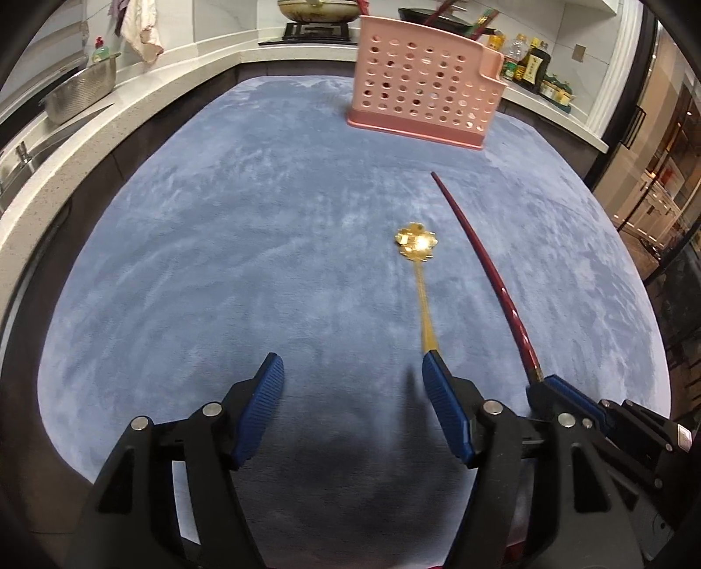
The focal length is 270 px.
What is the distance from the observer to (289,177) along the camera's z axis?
220 millimetres

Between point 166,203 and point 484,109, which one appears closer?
point 166,203

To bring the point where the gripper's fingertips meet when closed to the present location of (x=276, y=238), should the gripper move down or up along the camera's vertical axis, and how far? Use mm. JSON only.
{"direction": "up", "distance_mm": 66}

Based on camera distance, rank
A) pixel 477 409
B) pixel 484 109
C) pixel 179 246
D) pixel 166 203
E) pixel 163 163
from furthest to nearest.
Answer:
pixel 484 109, pixel 163 163, pixel 166 203, pixel 179 246, pixel 477 409

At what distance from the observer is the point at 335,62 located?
533 mm

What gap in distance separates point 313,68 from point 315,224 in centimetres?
64.8

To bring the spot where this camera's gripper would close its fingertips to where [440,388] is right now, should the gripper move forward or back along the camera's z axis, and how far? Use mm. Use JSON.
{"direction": "back", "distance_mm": 38}

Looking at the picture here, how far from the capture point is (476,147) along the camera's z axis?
0.985ft

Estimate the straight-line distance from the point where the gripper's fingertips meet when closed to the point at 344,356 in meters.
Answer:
0.012

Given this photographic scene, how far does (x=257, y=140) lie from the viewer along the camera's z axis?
257 mm

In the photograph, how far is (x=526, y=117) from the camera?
1.987 feet

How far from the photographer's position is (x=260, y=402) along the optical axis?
3.35 inches

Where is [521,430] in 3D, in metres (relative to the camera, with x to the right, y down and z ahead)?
(0.051, 0.044, 0.060)

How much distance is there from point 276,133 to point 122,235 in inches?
7.86

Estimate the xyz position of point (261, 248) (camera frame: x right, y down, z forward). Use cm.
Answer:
(-6.1, -2.4, 17.5)

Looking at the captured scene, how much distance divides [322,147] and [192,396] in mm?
251

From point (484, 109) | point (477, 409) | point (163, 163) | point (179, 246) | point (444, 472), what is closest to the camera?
point (477, 409)

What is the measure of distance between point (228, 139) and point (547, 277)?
1.180 ft

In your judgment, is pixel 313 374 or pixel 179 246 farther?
pixel 179 246

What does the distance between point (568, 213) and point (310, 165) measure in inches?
12.70

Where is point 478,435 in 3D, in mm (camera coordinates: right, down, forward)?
(38, 45, 64)

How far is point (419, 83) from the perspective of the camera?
0.234 m

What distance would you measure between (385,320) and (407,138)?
24.4cm

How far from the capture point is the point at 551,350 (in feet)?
0.498

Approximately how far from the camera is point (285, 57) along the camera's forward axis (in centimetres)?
50.6

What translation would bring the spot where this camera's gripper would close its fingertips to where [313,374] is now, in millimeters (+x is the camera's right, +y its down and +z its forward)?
(-19, 13, 4)
